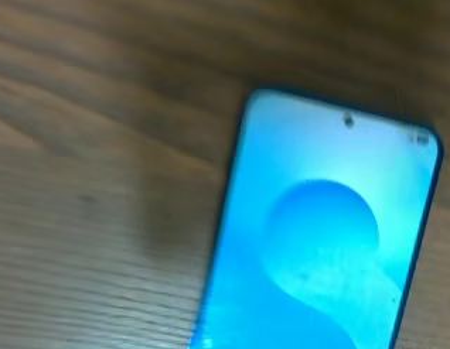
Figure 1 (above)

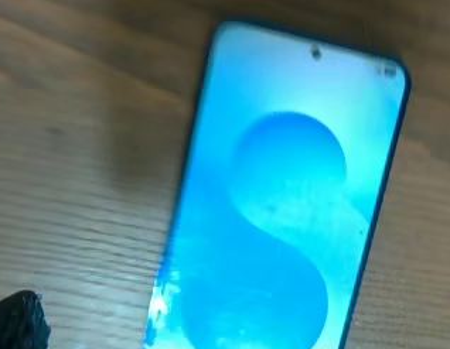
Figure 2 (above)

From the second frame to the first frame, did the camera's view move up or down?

up

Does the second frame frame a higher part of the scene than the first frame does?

no

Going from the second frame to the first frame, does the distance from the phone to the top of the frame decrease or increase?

increase

